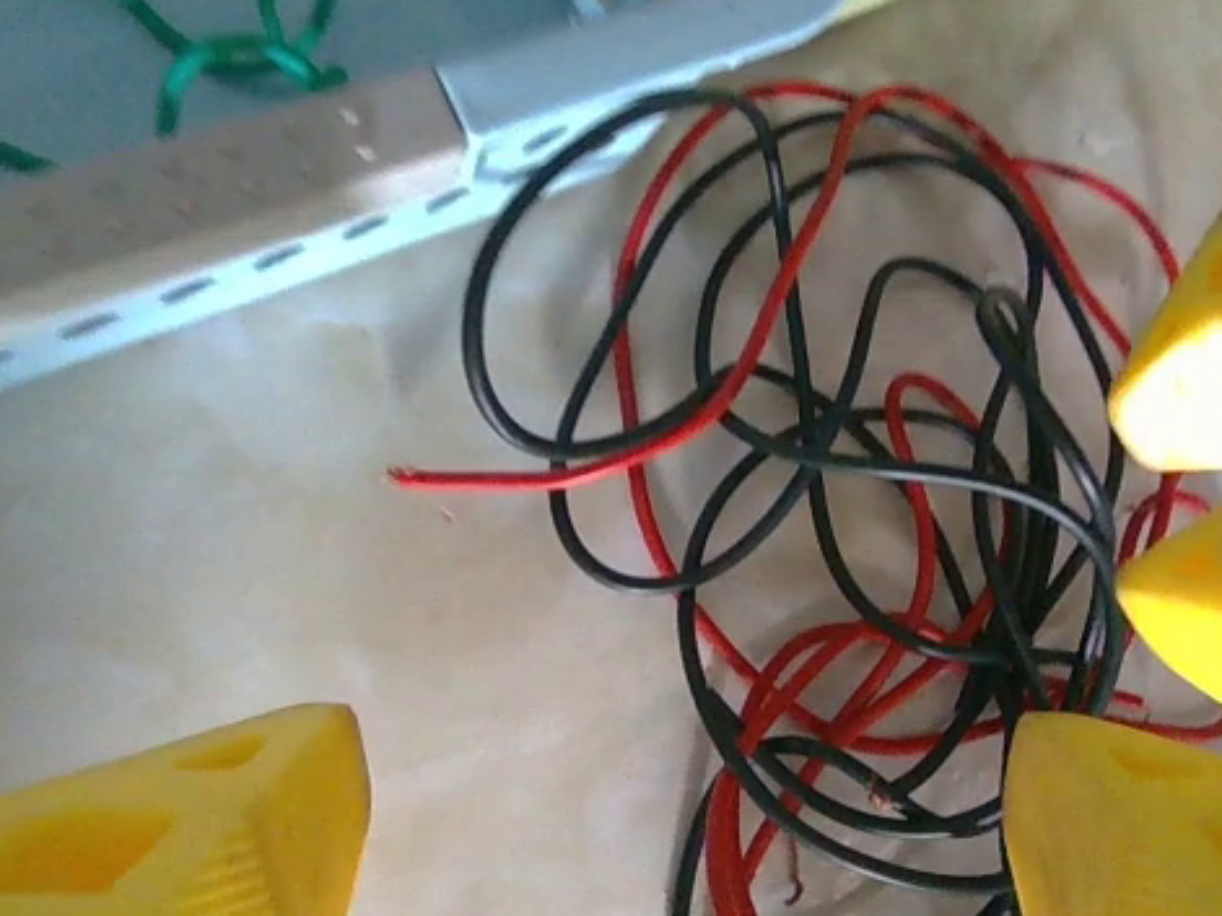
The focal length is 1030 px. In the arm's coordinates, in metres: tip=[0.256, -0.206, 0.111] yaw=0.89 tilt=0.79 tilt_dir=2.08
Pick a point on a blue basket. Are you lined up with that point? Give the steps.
Blue basket: pixel (255, 201)
Spot straight below the gripper: (491, 717)
Offset right in the picture ≈ -0.043 m
Offset up in the picture ≈ 0.054 m
Picture right, in the arm's axes = (cos(yaw), sin(yaw)) = (cos(0.89), sin(0.89)) = (0.629, 0.777)
Picture up, in the arm's axes = (-sin(yaw), cos(yaw)) = (-0.777, 0.629)
Move = offset right · picture right + offset up · picture up = -0.043 · (0.629, 0.777) + 0.054 · (-0.777, 0.629) = (-0.069, 0.001) m
Goal = tip + move = (0.256, -0.206) + (-0.069, 0.001) = (0.187, -0.205) m
Distance to move = √((-0.069)² + 0.001²) = 0.069 m
Lined up (within 0.02 m)? 0.069 ≥ 0.02, so no
